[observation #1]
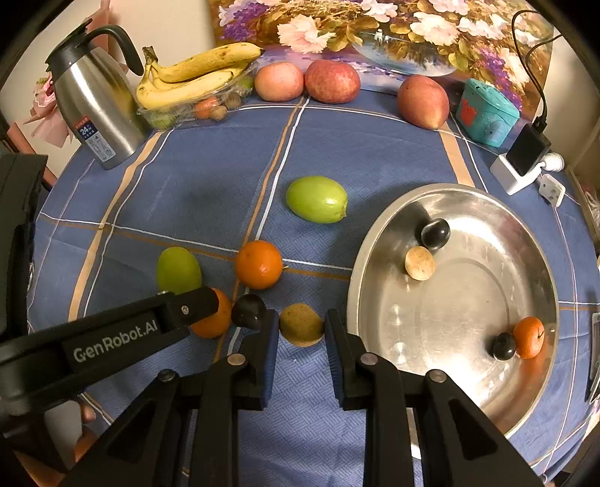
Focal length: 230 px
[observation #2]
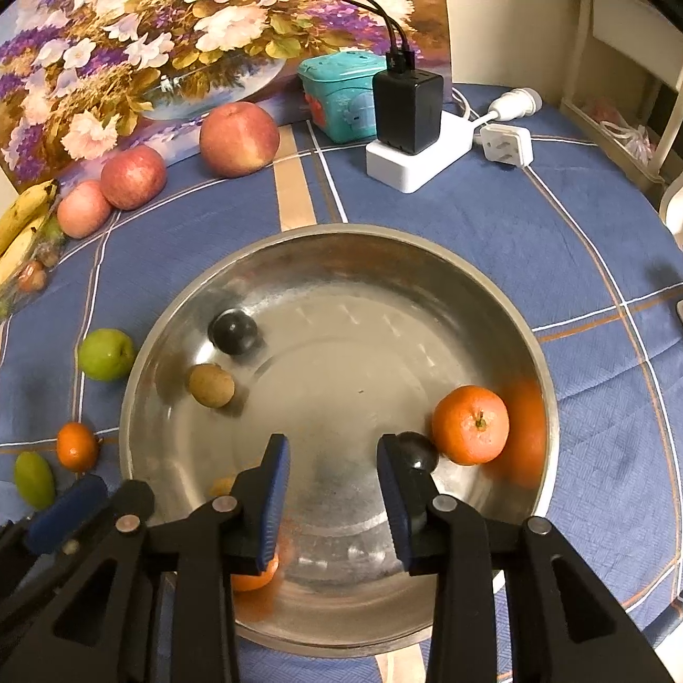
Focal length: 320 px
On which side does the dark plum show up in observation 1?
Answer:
right
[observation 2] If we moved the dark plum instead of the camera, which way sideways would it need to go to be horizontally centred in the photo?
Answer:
right
